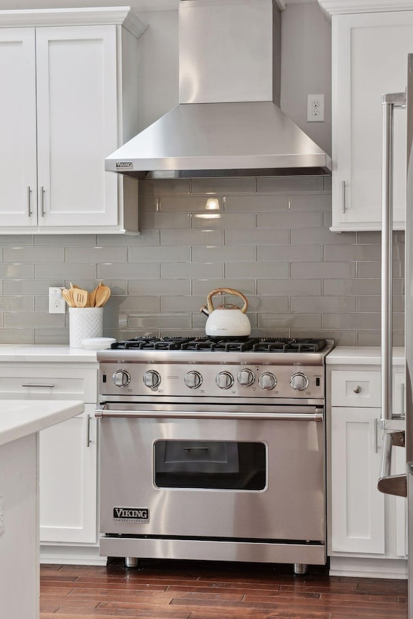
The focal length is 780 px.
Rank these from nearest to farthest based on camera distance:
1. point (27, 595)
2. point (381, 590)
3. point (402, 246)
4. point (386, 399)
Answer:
point (386, 399) → point (27, 595) → point (381, 590) → point (402, 246)

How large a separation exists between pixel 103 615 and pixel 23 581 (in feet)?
3.68

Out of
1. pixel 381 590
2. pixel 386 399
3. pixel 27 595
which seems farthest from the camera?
pixel 381 590

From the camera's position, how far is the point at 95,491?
3437 millimetres

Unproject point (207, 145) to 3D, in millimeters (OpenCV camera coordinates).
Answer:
(6, -731, 3503)

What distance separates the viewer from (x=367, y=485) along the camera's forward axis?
327cm

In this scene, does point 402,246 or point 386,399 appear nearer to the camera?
point 386,399

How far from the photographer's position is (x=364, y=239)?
12.5 feet

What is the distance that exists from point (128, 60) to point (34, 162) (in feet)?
2.20

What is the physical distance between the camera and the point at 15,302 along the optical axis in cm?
413

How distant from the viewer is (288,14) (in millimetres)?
3872

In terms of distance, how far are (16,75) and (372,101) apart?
168 centimetres

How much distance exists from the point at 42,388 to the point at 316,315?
1.37 m

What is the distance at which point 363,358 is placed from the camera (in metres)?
3.25

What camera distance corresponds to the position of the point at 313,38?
152 inches

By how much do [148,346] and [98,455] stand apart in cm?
52

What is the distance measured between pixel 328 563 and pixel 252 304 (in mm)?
1281

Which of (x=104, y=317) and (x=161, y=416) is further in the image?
(x=104, y=317)

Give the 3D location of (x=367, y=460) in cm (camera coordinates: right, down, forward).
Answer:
(67, 63, 327)

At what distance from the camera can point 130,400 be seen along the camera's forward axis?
3403mm

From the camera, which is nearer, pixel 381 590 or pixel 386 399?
pixel 386 399

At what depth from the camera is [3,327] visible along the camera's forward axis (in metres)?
4.14

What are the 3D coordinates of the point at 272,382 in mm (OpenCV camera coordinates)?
(276, 306, 3278)
